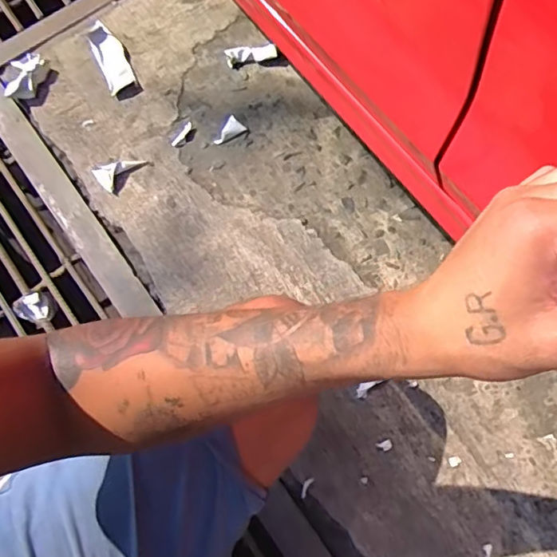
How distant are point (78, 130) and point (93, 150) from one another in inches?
1.59

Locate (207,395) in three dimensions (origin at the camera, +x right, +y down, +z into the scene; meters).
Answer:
(-0.040, 0.066, 0.306)

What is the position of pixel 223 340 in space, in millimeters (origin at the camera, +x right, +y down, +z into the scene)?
(-31, 35, 304)

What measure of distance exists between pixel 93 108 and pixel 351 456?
608 mm

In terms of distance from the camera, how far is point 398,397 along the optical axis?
66.8 cm

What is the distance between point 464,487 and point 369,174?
16.55 inches

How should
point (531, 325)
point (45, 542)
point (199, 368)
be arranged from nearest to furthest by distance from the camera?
point (531, 325) < point (199, 368) < point (45, 542)

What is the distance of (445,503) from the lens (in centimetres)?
63.4

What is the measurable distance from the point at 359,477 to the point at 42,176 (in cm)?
60.4

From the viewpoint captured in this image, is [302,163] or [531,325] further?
[302,163]

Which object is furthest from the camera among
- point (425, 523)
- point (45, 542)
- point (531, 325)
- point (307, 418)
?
point (425, 523)

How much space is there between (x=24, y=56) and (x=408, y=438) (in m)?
0.781

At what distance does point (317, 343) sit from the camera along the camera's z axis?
28.1 centimetres

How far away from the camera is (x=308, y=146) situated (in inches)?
30.39

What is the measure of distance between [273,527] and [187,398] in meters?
0.433

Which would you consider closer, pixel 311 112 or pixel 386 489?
pixel 386 489

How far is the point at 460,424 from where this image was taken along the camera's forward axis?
0.660 metres

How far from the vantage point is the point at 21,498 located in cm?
42.2

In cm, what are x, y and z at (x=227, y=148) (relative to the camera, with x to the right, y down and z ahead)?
(-7.3, -18.6, 77.9)

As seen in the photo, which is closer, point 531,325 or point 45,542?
point 531,325

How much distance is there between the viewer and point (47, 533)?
403 mm

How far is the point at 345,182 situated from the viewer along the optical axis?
2.494ft

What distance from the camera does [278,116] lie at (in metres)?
0.788
